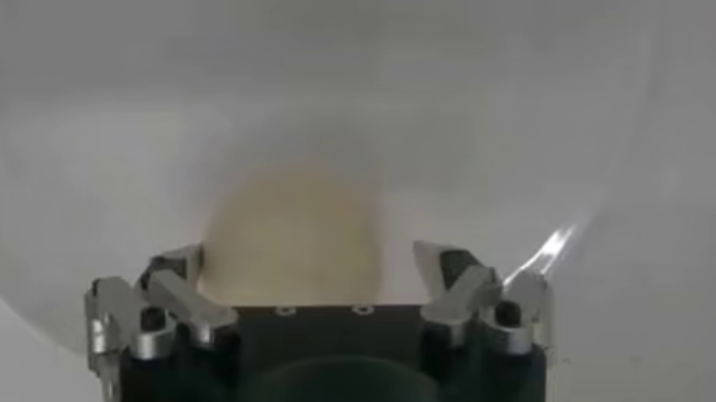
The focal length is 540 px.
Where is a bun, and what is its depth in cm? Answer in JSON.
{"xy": [298, 239], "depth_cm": 23.9}
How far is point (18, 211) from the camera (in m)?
0.219
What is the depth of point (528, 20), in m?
0.241
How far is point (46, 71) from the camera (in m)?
0.213
